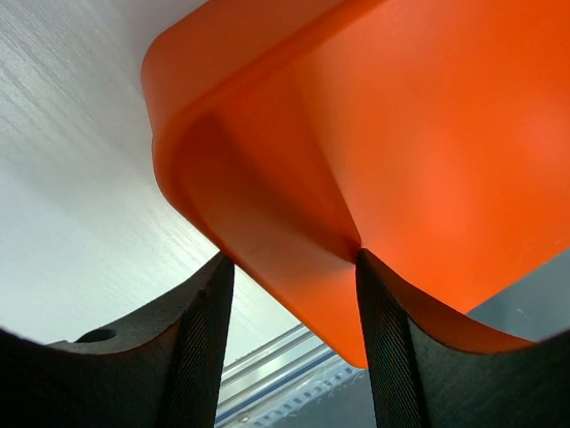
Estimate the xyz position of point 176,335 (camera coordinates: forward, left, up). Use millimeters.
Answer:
(79, 21, -23)

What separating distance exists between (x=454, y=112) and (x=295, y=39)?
0.06 m

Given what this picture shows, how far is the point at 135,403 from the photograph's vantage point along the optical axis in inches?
2.43

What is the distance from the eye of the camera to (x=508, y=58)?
4.54 inches

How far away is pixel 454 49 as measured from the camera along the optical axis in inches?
4.26

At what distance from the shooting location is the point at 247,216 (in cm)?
11.7

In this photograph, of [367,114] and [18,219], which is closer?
[367,114]

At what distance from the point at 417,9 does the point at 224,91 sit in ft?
0.17

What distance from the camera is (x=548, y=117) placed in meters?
0.14

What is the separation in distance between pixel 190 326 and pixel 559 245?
0.19 m

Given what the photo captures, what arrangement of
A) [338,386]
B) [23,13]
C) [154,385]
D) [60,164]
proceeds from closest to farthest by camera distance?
[154,385] < [23,13] < [60,164] < [338,386]

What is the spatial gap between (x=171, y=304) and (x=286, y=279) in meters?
0.05

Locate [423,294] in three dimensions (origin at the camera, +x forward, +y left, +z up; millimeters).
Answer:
(99, -34, -20)

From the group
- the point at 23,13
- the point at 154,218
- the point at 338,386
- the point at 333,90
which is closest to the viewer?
the point at 333,90

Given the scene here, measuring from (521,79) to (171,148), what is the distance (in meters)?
0.11

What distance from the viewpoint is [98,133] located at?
0.16m

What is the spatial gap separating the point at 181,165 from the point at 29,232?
113 mm

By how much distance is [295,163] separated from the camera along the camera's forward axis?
0.11 m

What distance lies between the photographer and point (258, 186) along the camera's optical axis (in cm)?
11.2

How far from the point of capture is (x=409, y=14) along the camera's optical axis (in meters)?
0.10

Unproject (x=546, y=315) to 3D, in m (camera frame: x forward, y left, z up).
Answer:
(0.506, -0.338, -0.132)

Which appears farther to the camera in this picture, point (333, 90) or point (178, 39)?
point (178, 39)
